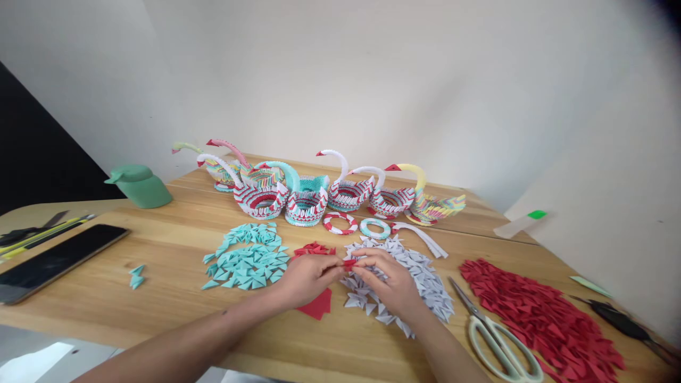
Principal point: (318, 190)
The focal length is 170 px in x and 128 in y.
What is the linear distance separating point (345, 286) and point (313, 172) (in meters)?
0.54

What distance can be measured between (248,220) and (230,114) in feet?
2.00

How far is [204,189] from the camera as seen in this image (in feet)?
1.79

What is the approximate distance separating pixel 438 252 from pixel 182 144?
2.670 ft

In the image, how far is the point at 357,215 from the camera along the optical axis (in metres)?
0.55

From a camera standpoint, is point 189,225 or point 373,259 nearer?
point 373,259

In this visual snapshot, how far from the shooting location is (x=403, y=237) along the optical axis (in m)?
0.47

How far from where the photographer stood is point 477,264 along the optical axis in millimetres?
407

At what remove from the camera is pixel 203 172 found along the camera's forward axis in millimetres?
637

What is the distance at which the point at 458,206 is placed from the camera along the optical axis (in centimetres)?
48.4

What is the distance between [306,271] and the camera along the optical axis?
236 millimetres

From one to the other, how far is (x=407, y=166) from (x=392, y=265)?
34.7 cm

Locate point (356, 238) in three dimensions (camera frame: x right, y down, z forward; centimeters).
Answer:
(10.0, 16.5, 43.5)

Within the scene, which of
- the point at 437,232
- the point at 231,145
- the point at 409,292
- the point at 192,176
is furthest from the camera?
the point at 192,176

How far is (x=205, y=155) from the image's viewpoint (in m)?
0.38

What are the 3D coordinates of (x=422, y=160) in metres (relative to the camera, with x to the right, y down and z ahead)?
(0.465, -0.177, 0.742)

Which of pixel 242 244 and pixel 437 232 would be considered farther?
pixel 437 232

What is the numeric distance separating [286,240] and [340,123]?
603mm

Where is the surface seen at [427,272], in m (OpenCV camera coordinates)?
(0.234, 0.231, 0.356)

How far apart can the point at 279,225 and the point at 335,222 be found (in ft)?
0.50

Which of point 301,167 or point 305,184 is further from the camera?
point 301,167

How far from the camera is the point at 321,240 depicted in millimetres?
415

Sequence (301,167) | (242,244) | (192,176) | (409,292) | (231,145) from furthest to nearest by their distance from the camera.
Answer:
(301,167)
(192,176)
(231,145)
(242,244)
(409,292)
